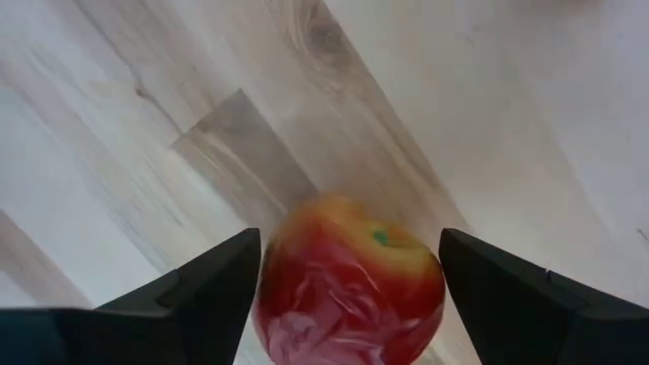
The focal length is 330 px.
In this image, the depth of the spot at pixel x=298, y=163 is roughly 131 millimetres.
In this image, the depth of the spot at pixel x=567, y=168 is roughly 121 millimetres.
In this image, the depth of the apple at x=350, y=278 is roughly 85 millimetres.
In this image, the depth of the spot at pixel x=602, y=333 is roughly 52 millimetres.
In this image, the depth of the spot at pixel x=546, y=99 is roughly 115 millimetres.
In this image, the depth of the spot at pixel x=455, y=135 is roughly 122 millimetres.
